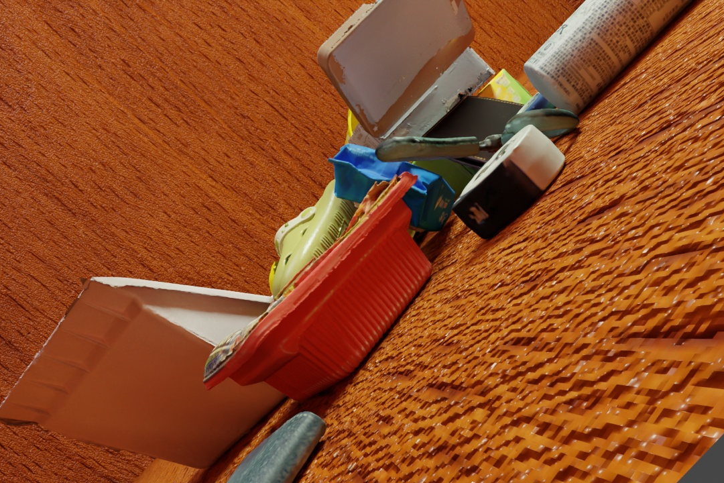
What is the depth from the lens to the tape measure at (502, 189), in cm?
38.7
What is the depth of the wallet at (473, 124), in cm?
66.4
